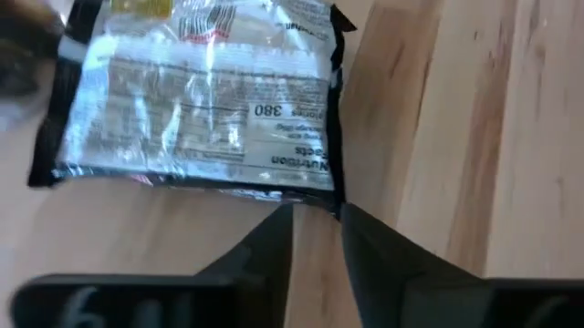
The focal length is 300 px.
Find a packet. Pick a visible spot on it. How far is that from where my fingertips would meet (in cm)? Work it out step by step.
Where the fingertips would meet: at (321, 218), depth: about 11.0 cm
Packet: at (197, 85), depth: about 13.4 cm
Ahead = object depth - fingertip depth = 13.4 - 11.0 = 2.4 cm
Right of the fingertips: about -5.4 cm
Down from the fingertips: about -5.6 cm
Total distance = sqrt(ahead^2 + right^2 + down^2) = sqrt(2.4^2 + (-5.4)^2 + (-5.6)^2) = 8.1 cm
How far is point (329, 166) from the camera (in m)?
0.124
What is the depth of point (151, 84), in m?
0.138
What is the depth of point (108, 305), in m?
0.035
